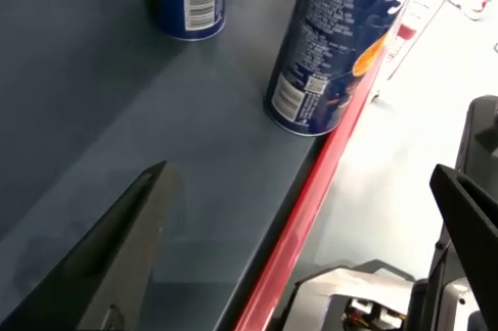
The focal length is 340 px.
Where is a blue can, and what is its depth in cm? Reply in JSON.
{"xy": [338, 29], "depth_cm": 18.2}
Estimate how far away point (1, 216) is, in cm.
19.6
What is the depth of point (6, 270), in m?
0.184
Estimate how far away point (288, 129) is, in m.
0.259
